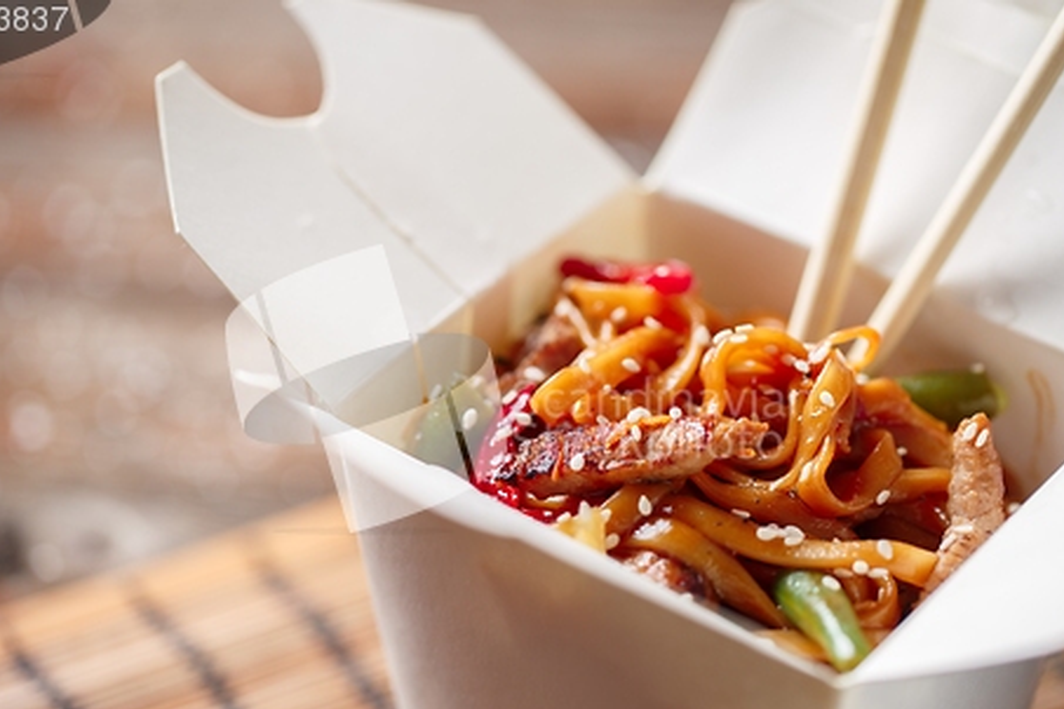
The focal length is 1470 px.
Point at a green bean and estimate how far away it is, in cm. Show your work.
Location: (954, 395)
Endpoints: (896, 379), (1008, 400)
Apparent span = √((1008 − 896)² + (400 − 379)²) = 114 px
True span ≈ 2.1 cm
Distance from the camera = focal length × true span ÷ apparent span = 1470 × 2.1 ÷ 114 = 27.1 cm
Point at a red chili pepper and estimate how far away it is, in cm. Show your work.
Location: (635, 273)
Endpoints: (562, 266), (694, 280)
Apparent span = √((694 − 562)² + (280 − 266)²) = 133 px
True span ≈ 2.6 cm
Distance from the camera = focal length × true span ÷ apparent span = 1470 × 2.6 ÷ 133 = 28.7 cm
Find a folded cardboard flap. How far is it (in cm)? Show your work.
Location: (273, 200)
Endpoints: (158, 116), (442, 320)
Apparent span = √((442 − 158)² + (320 − 116)²) = 350 px
True span ≈ 5.9 cm
Distance from the camera = focal length × true span ÷ apparent span = 1470 × 5.9 ÷ 350 = 24.8 cm
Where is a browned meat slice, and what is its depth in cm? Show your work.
Location: (628, 454)
Endpoints: (499, 475), (766, 428)
Apparent span = √((766 − 499)² + (475 − 428)²) = 271 px
True span ≈ 4.4 cm
Distance from the camera = focal length × true span ÷ apparent span = 1470 × 4.4 ÷ 271 = 23.9 cm
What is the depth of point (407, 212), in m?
0.27
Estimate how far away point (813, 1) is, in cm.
30.2
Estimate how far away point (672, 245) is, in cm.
32.1
